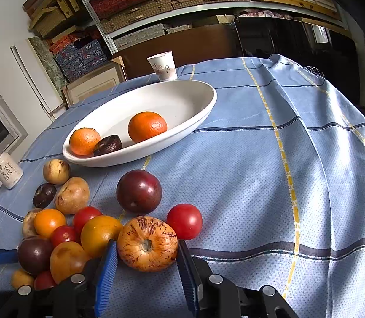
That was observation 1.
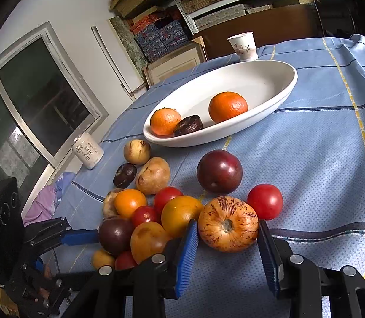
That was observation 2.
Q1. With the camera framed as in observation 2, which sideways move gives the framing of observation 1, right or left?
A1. Right.

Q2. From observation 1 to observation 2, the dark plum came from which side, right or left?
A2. Left.

